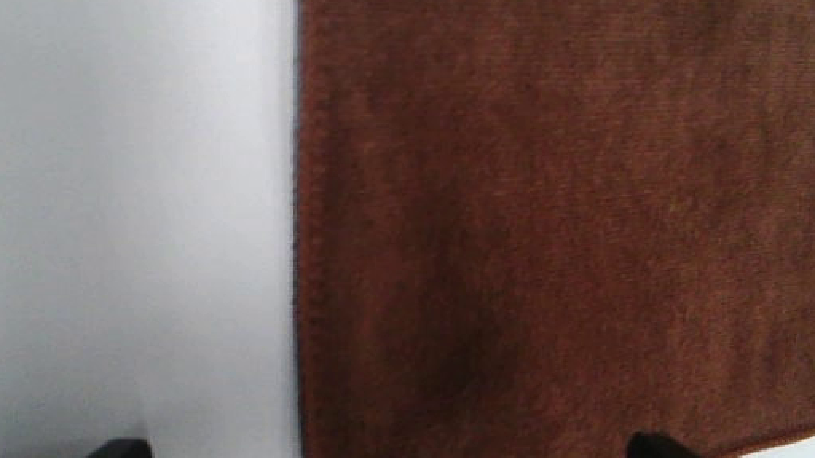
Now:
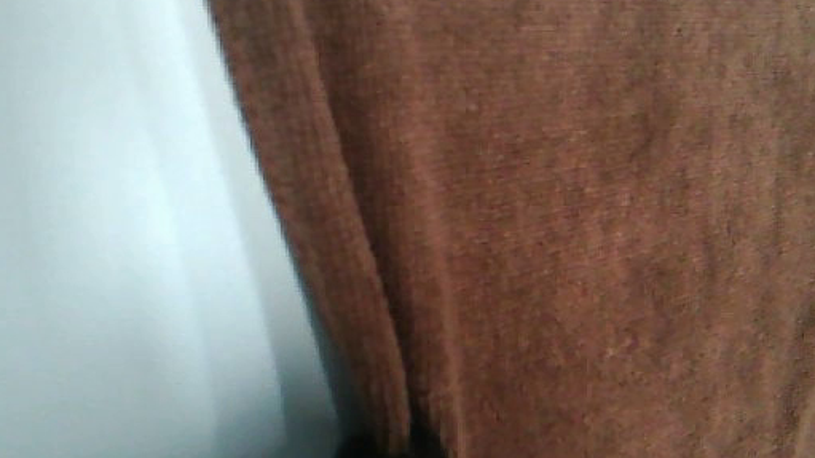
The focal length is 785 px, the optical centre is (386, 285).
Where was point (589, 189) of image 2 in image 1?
[659, 56]
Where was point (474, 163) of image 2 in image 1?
[561, 15]
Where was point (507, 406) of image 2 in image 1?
[580, 232]
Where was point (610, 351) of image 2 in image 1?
[672, 207]
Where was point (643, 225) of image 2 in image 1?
[706, 99]
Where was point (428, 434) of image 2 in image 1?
moved
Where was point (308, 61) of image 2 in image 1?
out of view
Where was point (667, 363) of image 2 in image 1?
[723, 229]
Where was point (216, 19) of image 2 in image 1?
out of view
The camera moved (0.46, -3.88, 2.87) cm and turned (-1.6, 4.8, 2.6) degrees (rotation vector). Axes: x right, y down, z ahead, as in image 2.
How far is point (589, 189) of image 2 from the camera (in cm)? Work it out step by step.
Match in image 1: (659, 56)
Lens distortion: small
With the camera's turn undone = (659, 56) rotated by (1.6, -4.8, -2.6) degrees = (578, 27)
Disparity in y = 27 − 189 = -162 px
Pixels from centre = 27 − 285 = -258 px
Depth = (focal length × move down − pixels from centre × move ahead) ÷ disparity = (785 × (-3.88) − (-258) × 2.87) ÷ (-162) = (-3045.8 − (-740.46)) ÷ (-162) = -2305.34 ÷ (-162) = 14.2 cm
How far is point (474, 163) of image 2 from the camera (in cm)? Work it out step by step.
Match in image 1: (561, 15)
Lens distortion: small
With the camera's turn undone = (561, 15) rotated by (1.6, -4.8, -2.6) degrees = (482, -12)
Disparity in y = -12 − 163 = -175 px
Pixels from centre = -12 − 285 = -297 px
Depth = (focal length × move down − pixels from centre × move ahead) ÷ disparity = (785 × (-3.88) − (-297) × 2.87) ÷ (-175) = (-3045.8 − (-852.39)) ÷ (-175) = -2193.41 ÷ (-175) = 12.5 cm
